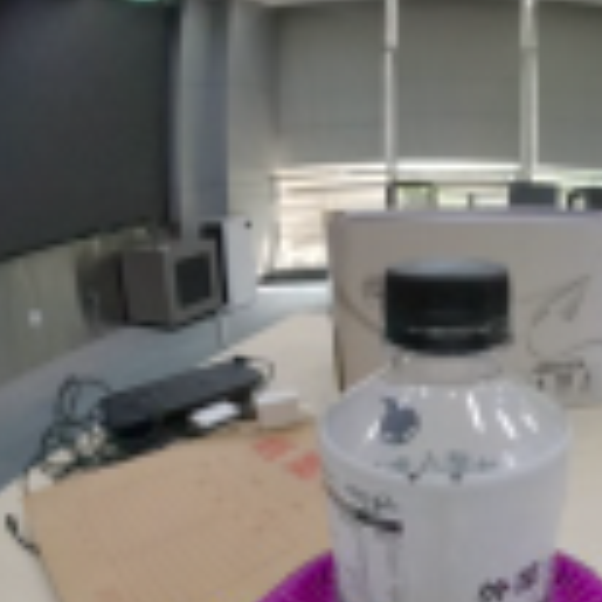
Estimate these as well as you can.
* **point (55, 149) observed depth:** 3.39 metres
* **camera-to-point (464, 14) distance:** 4.55 metres
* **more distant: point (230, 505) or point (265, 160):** point (265, 160)
